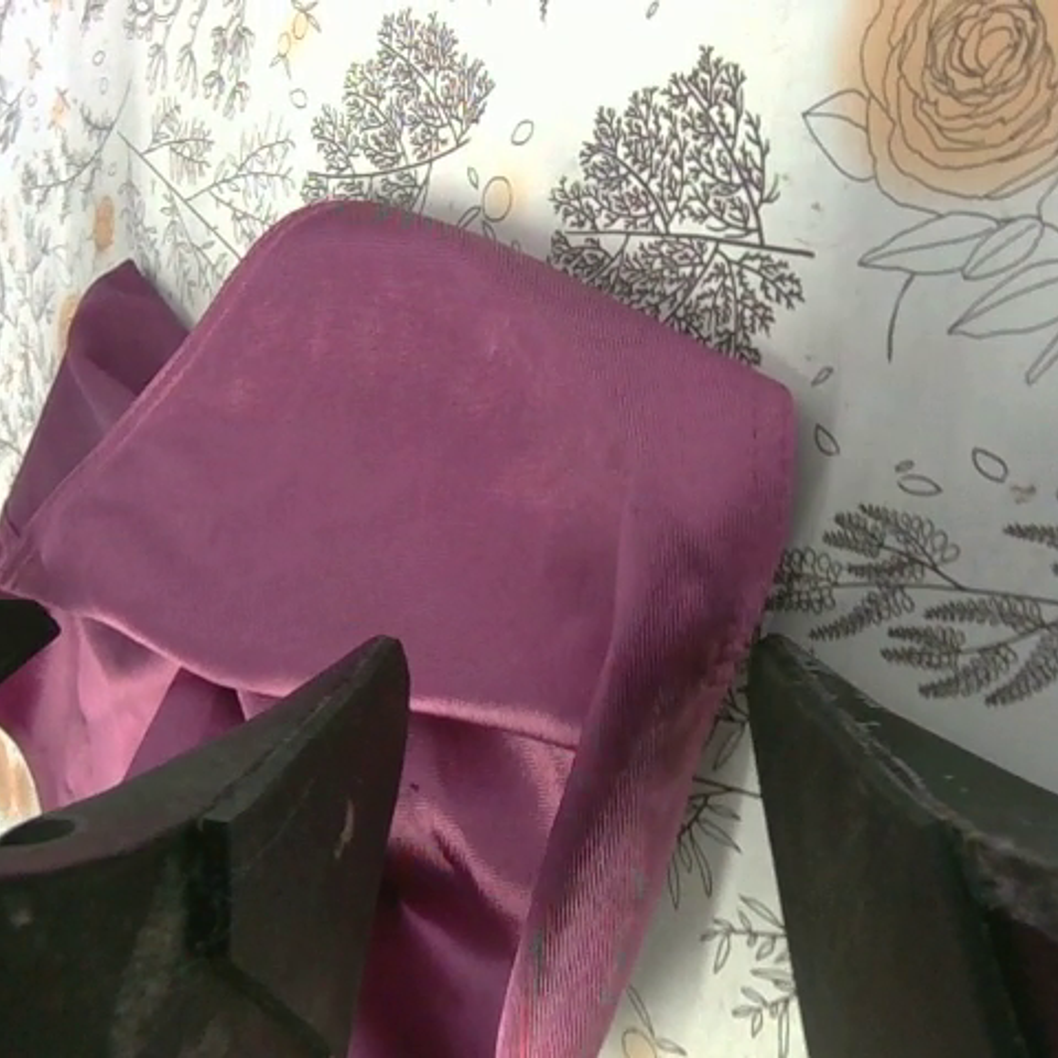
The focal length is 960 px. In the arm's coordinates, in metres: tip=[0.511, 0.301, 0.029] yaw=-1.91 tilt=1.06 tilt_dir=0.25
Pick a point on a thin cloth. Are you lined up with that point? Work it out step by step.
Thin cloth: at (433, 457)
Spot straight below the gripper: (602, 652)
Gap right in the picture: about -0.053 m
Gap up in the picture: about 0.032 m
Picture right, in the arm's axes = (cos(yaw), sin(yaw)) = (cos(-1.91), sin(-1.91)) = (-0.333, -0.943)
Picture up, in the arm's axes = (-sin(yaw), cos(yaw)) = (0.943, -0.333)
Move = gap right * picture right + gap up * picture up = -0.053 * (-0.333, -0.943) + 0.032 * (0.943, -0.333) = (0.048, 0.039) m
Target = tip + move = (0.511, 0.301) + (0.048, 0.039) = (0.559, 0.340) m
Length of the move = sqrt(0.048^2 + 0.039^2) = 0.062 m
Lined up (within 0.02 m)? 0.062 >= 0.02, so no
